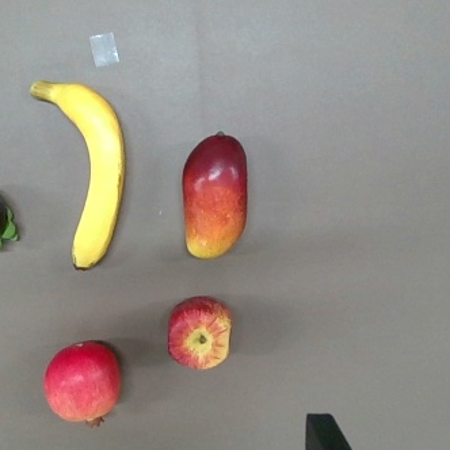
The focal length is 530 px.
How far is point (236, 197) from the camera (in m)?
0.493
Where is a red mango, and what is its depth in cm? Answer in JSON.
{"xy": [216, 194], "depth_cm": 48.7}
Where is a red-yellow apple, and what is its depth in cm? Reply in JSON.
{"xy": [199, 332], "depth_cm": 50.9}
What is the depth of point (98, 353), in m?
0.535
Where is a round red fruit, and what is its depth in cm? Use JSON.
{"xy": [83, 381], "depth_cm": 51.2}
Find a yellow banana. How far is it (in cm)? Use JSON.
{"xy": [100, 170], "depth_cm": 50.4}
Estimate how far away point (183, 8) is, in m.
0.511
